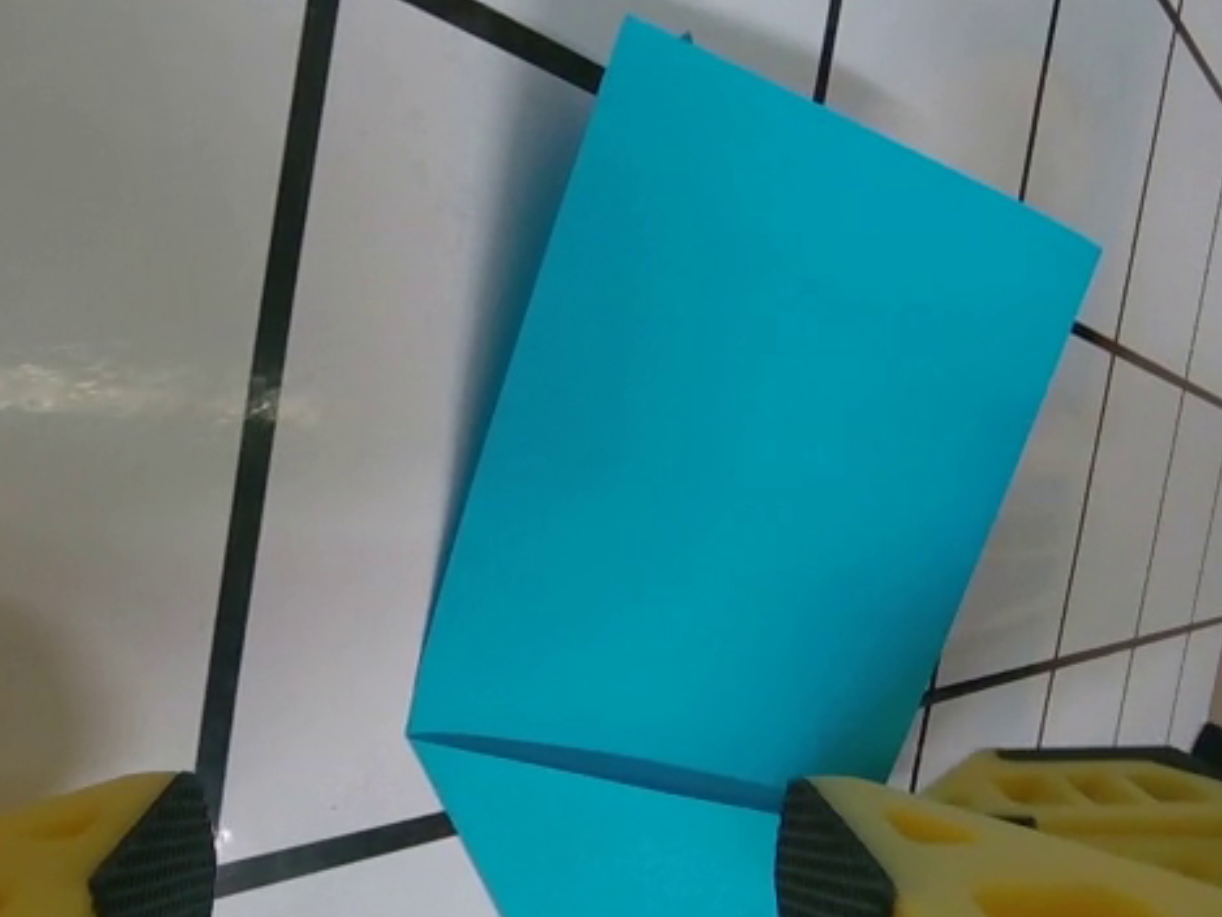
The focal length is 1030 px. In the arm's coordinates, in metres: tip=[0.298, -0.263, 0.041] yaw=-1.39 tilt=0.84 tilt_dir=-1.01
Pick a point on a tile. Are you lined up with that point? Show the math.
Tile: pixel (446, 152)
Spot straight below the gripper: (288, 713)
Offset right in the image ≈ 0.024 m
Offset up in the image ≈ 0.063 m
Image right, in the arm's axes = (cos(yaw), sin(yaw)) = (cos(-1.39), sin(-1.39)) = (0.180, -0.984)
Image up, in the arm's axes = (-sin(yaw), cos(yaw)) = (0.984, 0.180)
Move = offset right × image right + offset up × image up = 0.024 × (0.180, -0.984) + 0.063 × (0.984, 0.180) = (0.066, -0.012) m
Target = tip + move = (0.298, -0.263) + (0.066, -0.012) = (0.364, -0.275) m
Length of the move = √(0.066² + (-0.012)²) = 0.067 m
Lined up (within 0.02 m)? 0.067 ≥ 0.02, so no
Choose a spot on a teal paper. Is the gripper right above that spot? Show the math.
Teal paper: pixel (793, 334)
Spot straight below the gripper: (288, 713)
Offset right in the image ≈ 0.069 m
Offset up in the image ≈ 0.040 m
Image right, in the arm's axes = (cos(yaw), sin(yaw)) = (cos(-1.39), sin(-1.39)) = (0.180, -0.984)
Image up, in the arm's axes = (-sin(yaw), cos(yaw)) = (0.984, 0.180)
Move = offset right × image right + offset up × image up = 0.069 × (0.180, -0.984) + 0.040 × (0.984, 0.180) = (0.052, -0.061) m
Target = tip + move = (0.298, -0.263) + (0.052, -0.061) = (0.350, -0.324) m
Length of the move = √(0.052² + (-0.061)²) = 0.080 m
Lined up (within 0.02 m)? 0.080 ≥ 0.02, so no
